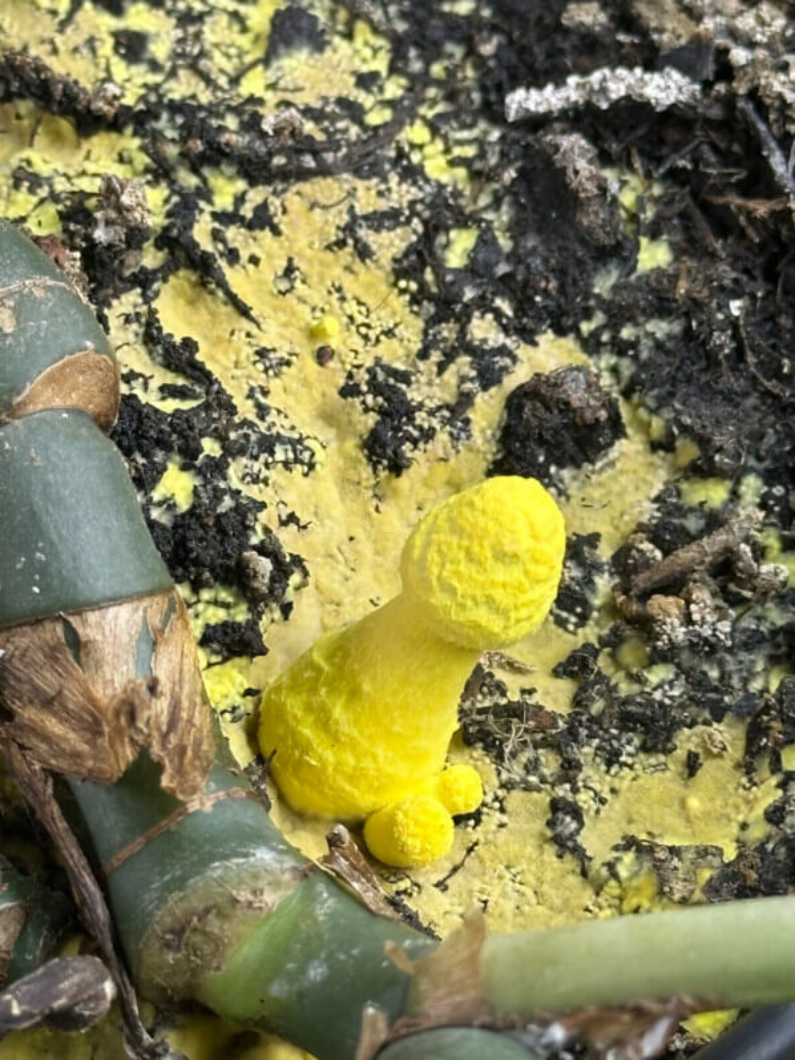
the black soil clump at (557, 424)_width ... 1 centimeter
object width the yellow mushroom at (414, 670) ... 2 centimeters
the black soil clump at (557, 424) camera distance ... 20 centimeters
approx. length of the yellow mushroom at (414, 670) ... 4 centimeters
